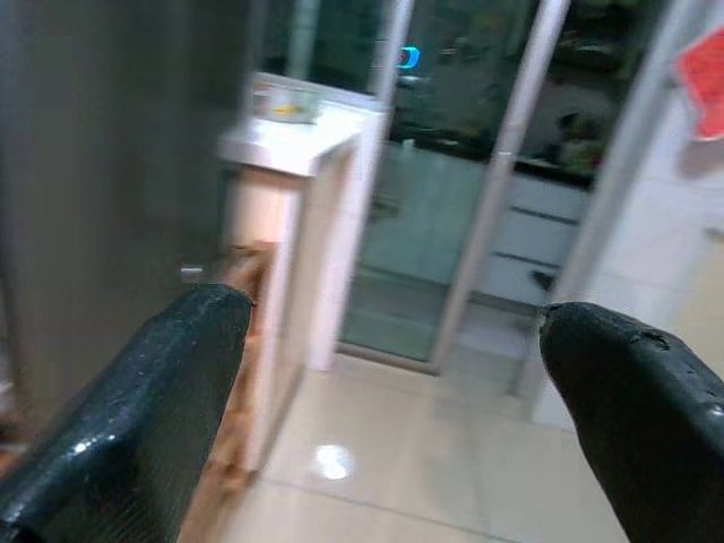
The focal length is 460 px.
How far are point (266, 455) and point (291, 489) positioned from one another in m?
0.10

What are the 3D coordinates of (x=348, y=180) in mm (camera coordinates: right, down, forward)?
(-33, -225, 1208)

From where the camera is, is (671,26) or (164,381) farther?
(671,26)

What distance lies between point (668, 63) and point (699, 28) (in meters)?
0.08

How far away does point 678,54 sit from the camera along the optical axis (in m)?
1.06

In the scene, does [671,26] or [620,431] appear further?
[671,26]

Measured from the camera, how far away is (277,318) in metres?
0.85

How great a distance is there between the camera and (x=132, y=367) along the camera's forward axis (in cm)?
6.4

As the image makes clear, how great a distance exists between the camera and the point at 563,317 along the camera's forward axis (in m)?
0.09

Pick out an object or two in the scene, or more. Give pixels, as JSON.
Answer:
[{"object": "glass door", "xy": [453, 170]}]

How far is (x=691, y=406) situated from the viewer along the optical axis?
0.06 meters

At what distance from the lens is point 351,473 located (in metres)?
1.08

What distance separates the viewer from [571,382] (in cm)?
9.2

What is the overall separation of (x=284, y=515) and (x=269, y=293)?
1.637ft

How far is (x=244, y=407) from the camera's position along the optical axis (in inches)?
34.44

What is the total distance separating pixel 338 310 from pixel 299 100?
573 millimetres

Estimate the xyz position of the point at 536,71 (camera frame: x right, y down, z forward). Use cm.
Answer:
(45.1, -49.9, 117.5)

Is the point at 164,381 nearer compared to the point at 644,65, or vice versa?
the point at 164,381
